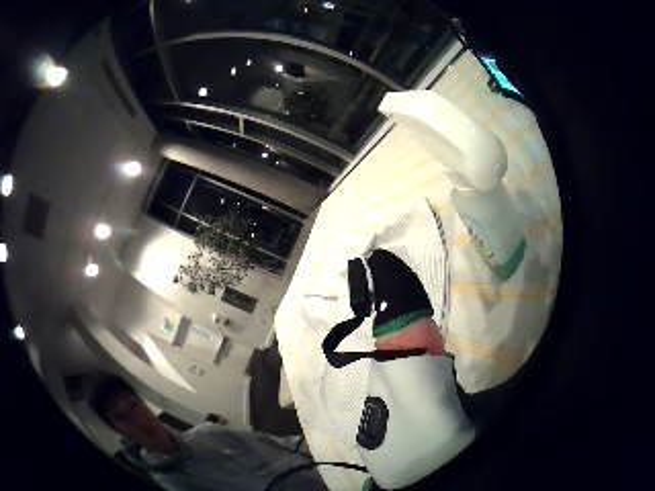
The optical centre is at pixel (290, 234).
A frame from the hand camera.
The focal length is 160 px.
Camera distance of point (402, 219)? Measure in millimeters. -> approx. 261 millimeters
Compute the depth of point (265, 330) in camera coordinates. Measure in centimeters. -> approx. 291.2 centimeters
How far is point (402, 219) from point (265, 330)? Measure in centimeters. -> approx. 339.3 centimeters
